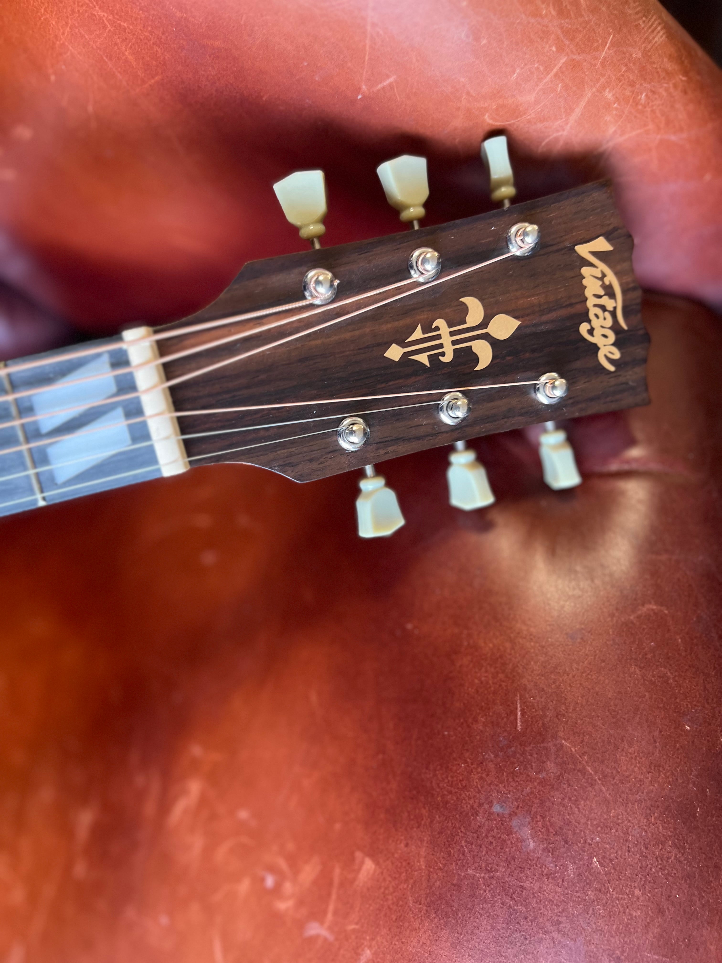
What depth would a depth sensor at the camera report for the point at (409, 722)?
The depth is 31.0 cm.

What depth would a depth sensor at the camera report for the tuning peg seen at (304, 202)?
The depth is 27.4 cm.

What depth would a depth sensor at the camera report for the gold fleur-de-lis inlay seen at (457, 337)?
The depth is 28.1 cm.

